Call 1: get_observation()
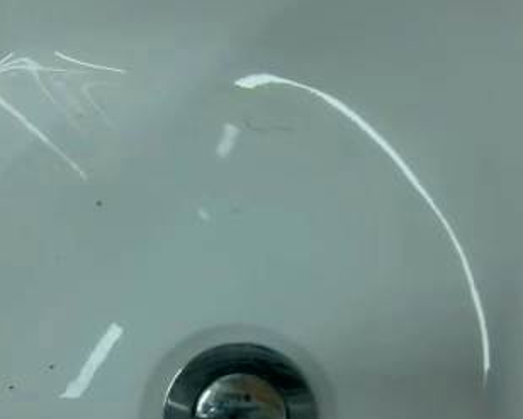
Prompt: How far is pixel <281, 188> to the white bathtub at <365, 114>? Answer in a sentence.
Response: They're about 8.0 cm apart.

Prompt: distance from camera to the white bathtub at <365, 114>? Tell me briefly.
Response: Around 17.1 cm.

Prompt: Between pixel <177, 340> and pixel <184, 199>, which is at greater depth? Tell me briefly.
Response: Pixel <184, 199>, I'd say.

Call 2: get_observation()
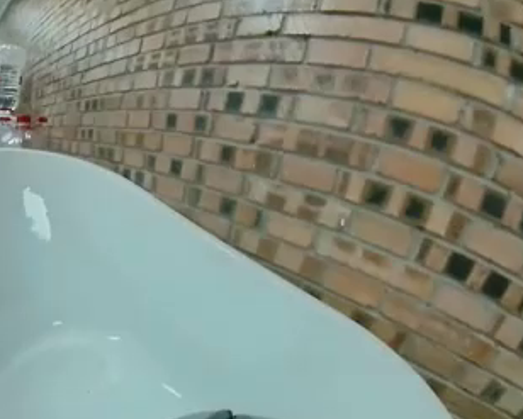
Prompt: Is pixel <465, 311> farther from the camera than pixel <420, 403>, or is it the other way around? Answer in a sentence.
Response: The farther one is pixel <465, 311>.

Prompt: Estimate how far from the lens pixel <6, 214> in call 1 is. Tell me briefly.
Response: Close to 13.2 cm.

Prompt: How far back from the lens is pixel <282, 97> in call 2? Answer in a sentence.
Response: I'd estimate 53.7 cm.

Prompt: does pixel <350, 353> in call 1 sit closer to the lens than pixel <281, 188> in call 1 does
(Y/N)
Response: Y.

